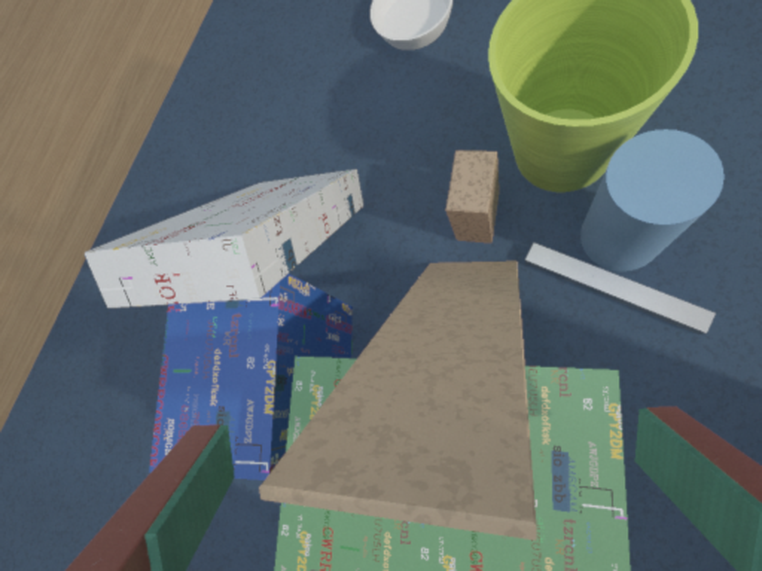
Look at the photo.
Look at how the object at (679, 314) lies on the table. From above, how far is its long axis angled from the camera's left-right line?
approx. 29°
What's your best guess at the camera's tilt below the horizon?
approx. 69°
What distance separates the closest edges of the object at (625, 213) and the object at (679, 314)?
approx. 5mm
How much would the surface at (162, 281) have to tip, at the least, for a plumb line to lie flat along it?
approx. 54°
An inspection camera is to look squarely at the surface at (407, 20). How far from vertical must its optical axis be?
approx. 0°
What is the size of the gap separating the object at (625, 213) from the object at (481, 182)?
approx. 53mm
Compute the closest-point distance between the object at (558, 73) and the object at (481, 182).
approx. 11mm
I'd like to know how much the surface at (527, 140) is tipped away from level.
approx. 82°
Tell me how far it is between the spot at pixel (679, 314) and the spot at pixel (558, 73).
approx. 158mm
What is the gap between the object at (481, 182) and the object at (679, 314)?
approx. 25mm
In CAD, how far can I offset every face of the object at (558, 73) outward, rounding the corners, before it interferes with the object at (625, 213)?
approx. 5mm
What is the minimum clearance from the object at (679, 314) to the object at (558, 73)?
approx. 38mm
